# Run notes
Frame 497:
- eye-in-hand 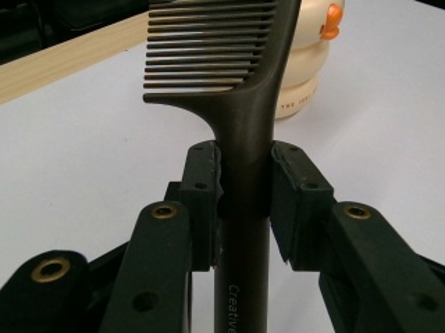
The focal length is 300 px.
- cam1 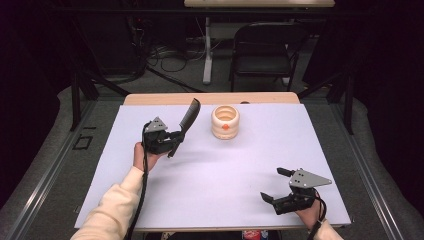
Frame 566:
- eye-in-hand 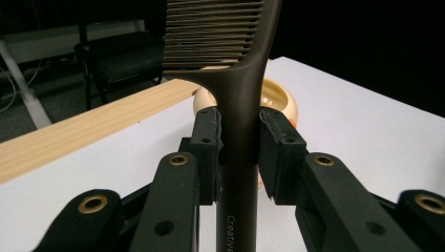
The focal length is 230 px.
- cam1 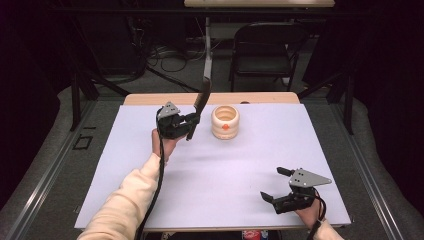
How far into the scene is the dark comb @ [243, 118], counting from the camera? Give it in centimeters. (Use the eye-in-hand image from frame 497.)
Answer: 9.3 centimetres.
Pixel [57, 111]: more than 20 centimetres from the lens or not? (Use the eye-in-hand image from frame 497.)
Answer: Yes.
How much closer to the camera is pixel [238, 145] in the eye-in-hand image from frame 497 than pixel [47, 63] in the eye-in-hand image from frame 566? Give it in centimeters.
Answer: 151.5 centimetres.
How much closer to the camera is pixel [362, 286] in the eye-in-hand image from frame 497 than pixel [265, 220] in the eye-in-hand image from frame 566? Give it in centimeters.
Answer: 17.1 centimetres.
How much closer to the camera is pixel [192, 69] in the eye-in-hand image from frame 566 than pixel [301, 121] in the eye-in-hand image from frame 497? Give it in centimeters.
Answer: 16.7 centimetres.
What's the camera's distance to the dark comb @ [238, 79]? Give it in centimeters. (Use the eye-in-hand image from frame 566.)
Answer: 9.2 centimetres.
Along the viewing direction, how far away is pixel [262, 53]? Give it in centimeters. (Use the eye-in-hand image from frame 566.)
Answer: 9.3 centimetres.
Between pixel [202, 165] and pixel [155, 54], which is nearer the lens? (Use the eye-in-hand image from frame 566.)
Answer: Pixel [202, 165].
